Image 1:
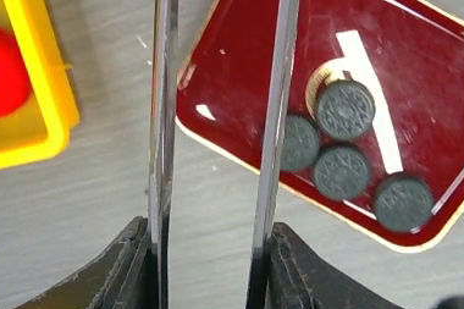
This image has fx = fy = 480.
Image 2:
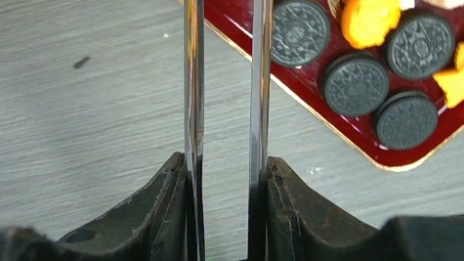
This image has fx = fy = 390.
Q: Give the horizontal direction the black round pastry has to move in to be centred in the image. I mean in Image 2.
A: left
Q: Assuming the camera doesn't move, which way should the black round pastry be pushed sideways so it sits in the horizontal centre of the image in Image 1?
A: left
